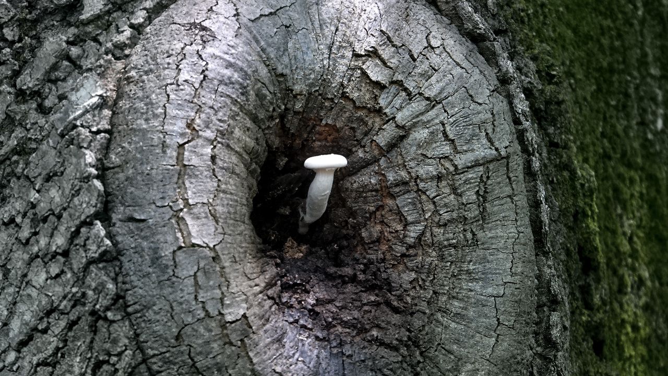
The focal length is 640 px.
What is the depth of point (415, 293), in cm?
40.2
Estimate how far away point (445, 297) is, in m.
0.400
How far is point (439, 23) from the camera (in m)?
0.428
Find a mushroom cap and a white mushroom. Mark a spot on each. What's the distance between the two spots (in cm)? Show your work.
Mushroom cap: at (326, 162), depth ~ 39.6 cm
White mushroom: at (319, 187), depth ~ 41.2 cm
Gap in the image plane ~ 1.6 cm
Depth gap = 41.2 - 39.6 = 1.6 cm
Straight-line distance = sqrt(gap in the image plane**2 + depth gap**2) = sqrt(1.6**2 + 1.6**2) = 2.3 cm
